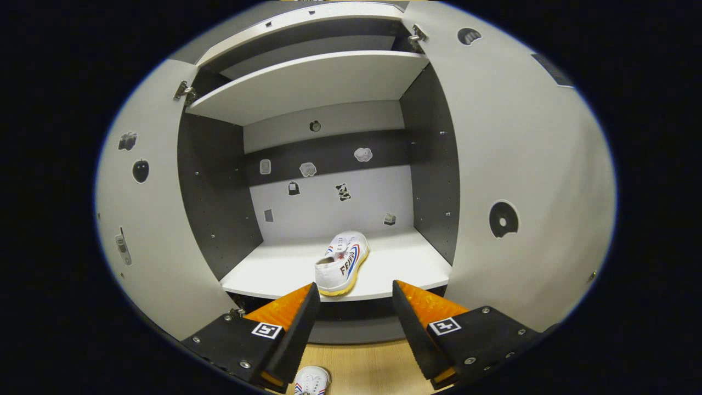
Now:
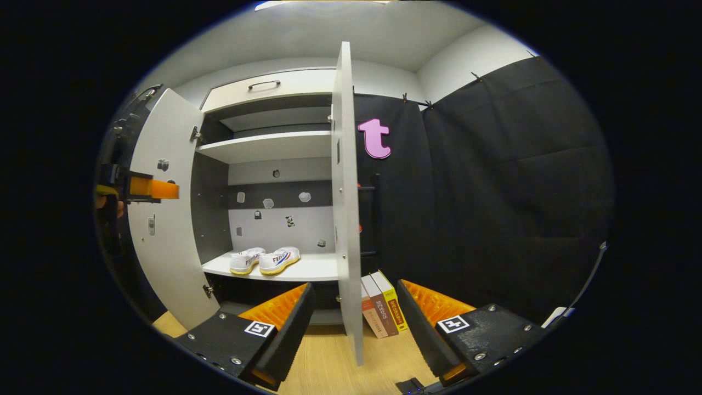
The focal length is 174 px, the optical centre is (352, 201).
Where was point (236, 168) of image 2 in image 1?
[254, 129]
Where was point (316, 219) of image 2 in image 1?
[382, 185]
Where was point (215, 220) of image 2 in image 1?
[231, 206]
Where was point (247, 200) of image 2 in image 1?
[275, 169]
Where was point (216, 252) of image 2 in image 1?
[240, 253]
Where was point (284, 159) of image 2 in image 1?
[325, 106]
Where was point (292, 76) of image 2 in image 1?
[325, 1]
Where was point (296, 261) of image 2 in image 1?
[366, 257]
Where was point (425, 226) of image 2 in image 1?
hidden
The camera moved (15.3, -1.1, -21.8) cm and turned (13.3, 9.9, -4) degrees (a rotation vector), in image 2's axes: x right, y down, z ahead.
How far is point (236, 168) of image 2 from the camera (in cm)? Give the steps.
Same point in image 1: (254, 129)
Lens distortion: too large to triangulate
Depth: about 66.3 cm
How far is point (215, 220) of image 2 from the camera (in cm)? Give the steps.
Same point in image 1: (231, 206)
Lens distortion: too large to triangulate
Depth: about 53.5 cm
